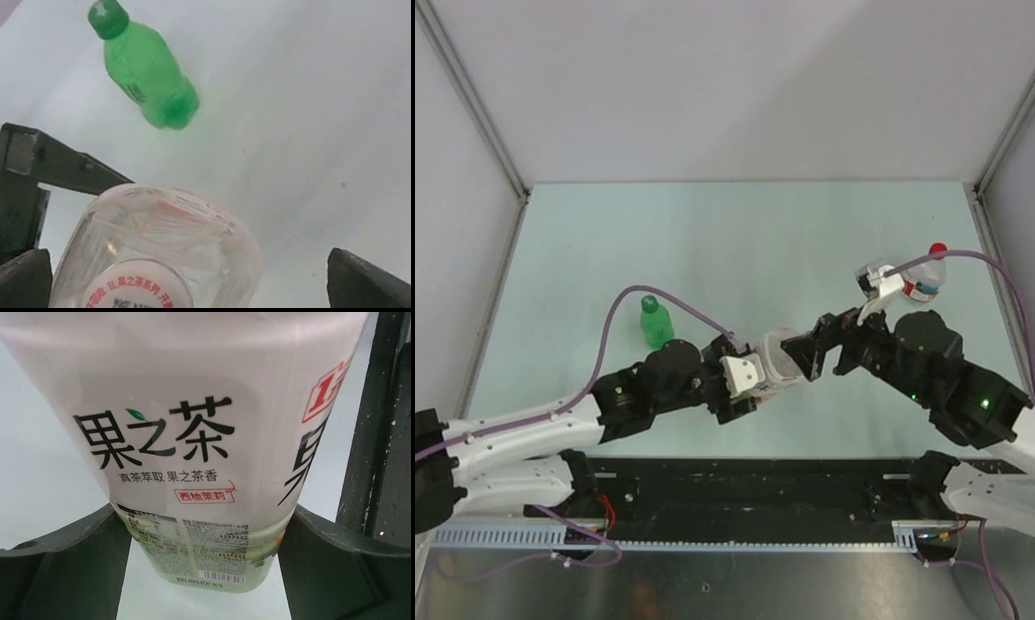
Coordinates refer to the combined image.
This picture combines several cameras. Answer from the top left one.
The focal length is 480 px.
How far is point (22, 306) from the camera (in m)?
0.124
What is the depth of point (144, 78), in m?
0.441
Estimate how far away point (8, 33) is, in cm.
71.6
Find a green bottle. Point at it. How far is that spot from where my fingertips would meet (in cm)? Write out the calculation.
Where the fingertips would meet: pixel (187, 259), depth ≈ 14.9 cm
Green bottle: pixel (147, 75), depth ≈ 43.9 cm
Ahead = object depth − fingertip depth = 43.9 − 14.9 = 29.0 cm
Right of the fingertips ≈ -3.9 cm
Down from the fingertips ≈ -13.7 cm
Straight-line distance = √(ahead² + right² + down²) = √(29.0² + (-3.9)² + (-13.7)²) = 32.3 cm
